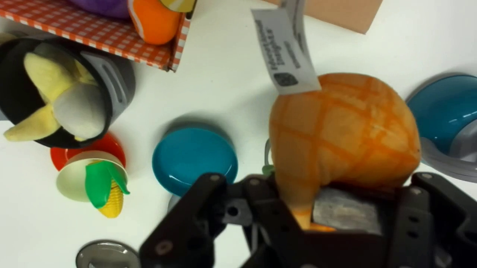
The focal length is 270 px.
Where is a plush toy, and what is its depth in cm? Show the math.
Location: (345, 137)
Edges: (275, 176), (405, 104)
Apparent size = √((405 - 275)² + (176 - 104)²) = 149 px
Physical size ≈ 6.7 cm
Depth = focal length × physical size / apparent size = 270 × 6.7 / 149 = 12.1 cm
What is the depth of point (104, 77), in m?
0.249
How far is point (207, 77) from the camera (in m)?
0.335
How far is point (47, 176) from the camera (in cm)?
39.7
